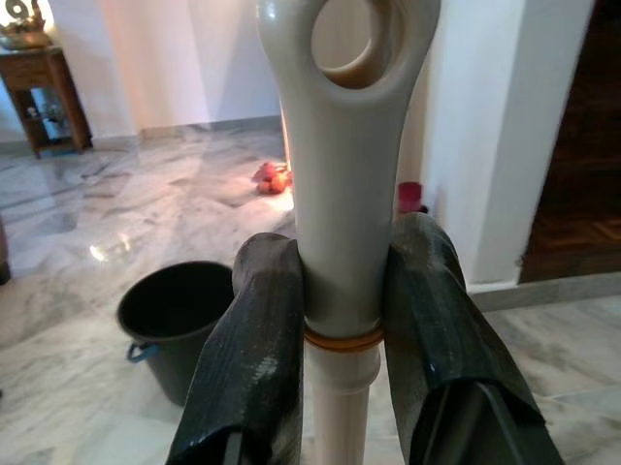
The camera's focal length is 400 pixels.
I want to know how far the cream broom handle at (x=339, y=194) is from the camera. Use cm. It's roughly 7.6 cm from the lens.
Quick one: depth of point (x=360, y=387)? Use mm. It's 112 mm away.
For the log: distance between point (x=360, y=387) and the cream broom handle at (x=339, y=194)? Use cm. 6.4 cm or so.
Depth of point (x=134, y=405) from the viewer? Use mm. Approximately 988 mm.
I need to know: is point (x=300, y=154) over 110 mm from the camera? no
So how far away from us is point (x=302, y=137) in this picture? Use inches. Roughly 2.7 in.
